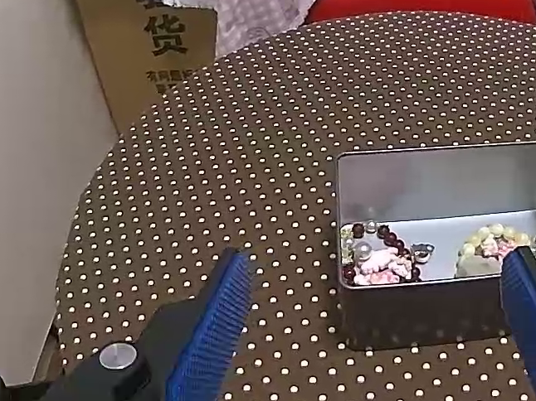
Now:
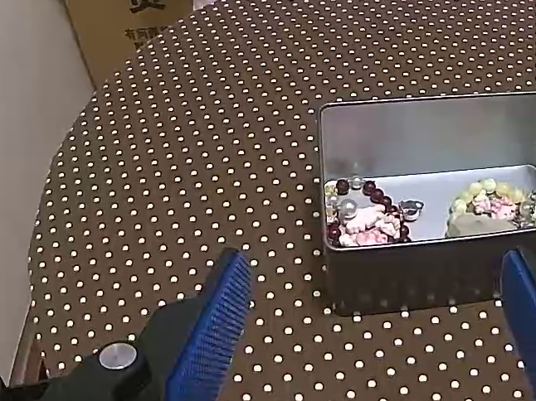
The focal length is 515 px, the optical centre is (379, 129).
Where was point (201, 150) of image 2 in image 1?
[224, 193]
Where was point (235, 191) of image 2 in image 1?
[256, 233]
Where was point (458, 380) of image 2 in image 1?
out of view
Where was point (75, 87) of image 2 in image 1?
[98, 130]
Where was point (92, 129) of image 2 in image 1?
[119, 170]
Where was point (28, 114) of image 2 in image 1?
[51, 150]
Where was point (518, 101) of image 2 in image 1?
[523, 151]
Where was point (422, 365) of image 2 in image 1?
[430, 397]
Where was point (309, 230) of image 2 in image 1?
[326, 271]
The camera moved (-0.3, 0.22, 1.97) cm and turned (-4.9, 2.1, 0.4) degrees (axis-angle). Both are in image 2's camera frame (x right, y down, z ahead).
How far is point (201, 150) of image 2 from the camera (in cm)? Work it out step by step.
Match in image 1: (224, 193)
Lens distortion: too large to triangulate
Depth: about 34.6 cm
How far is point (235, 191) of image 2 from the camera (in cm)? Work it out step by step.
Match in image 1: (256, 233)
Lens distortion: too large to triangulate
Depth: about 32.0 cm
